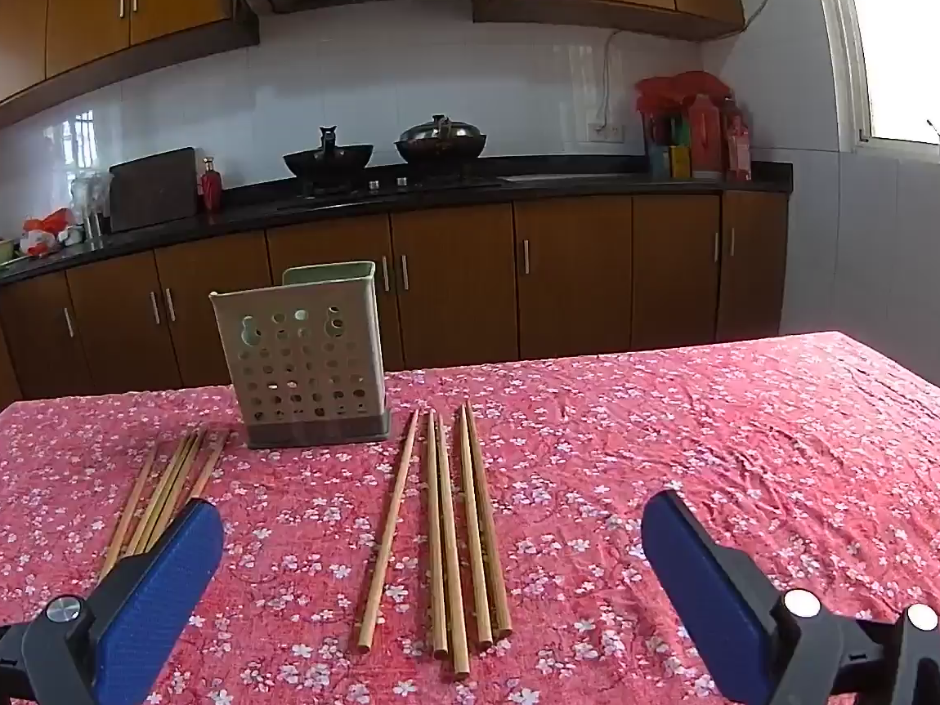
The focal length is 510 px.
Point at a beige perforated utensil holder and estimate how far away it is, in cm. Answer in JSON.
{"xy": [300, 342], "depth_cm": 38.8}
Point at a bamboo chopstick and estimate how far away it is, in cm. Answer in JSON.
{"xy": [400, 482], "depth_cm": 35.5}
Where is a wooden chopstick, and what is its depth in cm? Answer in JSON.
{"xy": [467, 467], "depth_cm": 37.0}
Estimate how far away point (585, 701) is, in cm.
18.4
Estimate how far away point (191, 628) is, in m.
0.232
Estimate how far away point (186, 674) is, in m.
0.201
